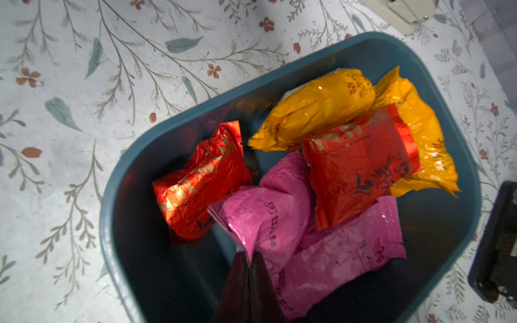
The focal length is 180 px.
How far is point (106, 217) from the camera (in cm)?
8.0
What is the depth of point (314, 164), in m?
0.107
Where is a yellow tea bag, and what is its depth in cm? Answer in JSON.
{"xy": [325, 102], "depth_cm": 12.1}
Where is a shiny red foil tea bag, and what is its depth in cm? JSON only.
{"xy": [214, 173], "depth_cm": 11.1}
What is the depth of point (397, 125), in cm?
13.2
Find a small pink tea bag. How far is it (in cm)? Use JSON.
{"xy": [350, 249], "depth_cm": 11.7}
